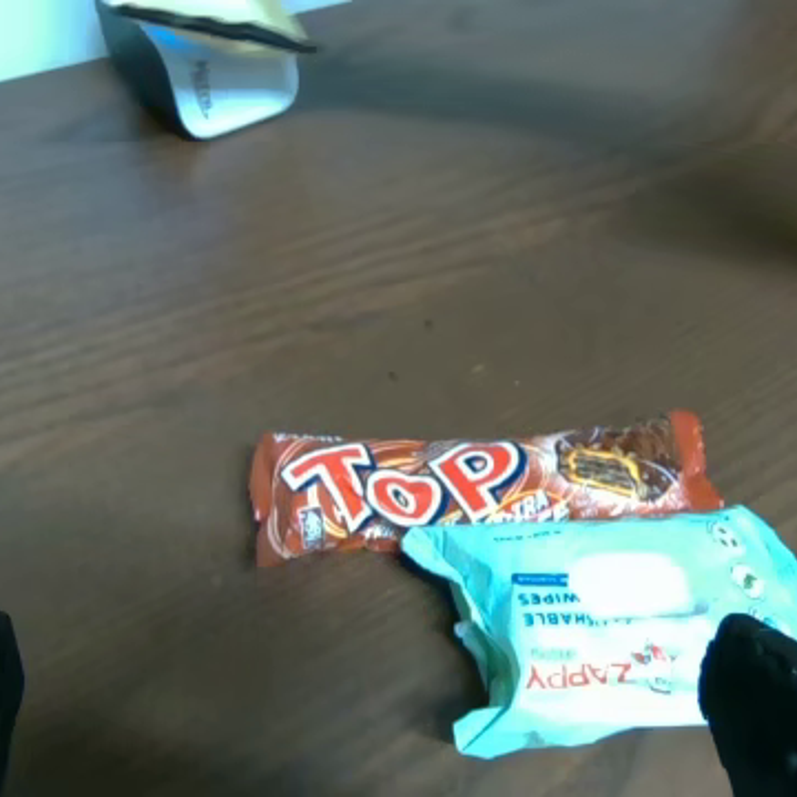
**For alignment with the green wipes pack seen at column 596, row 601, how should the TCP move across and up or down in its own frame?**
Right: 71 mm; down: 73 mm

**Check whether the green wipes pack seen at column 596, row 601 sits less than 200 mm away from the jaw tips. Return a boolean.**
True

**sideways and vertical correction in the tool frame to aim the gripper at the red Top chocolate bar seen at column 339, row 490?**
Left: 5 mm; down: 70 mm

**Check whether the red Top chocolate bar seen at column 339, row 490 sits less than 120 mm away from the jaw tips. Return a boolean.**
False

